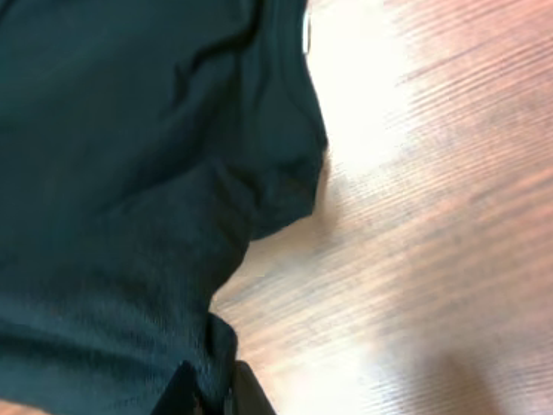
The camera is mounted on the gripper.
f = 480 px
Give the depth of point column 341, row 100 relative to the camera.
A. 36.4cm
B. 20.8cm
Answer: A
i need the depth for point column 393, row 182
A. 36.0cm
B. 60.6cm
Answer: A
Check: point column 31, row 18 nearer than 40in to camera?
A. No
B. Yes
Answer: B
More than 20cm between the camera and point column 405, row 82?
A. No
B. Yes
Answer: B
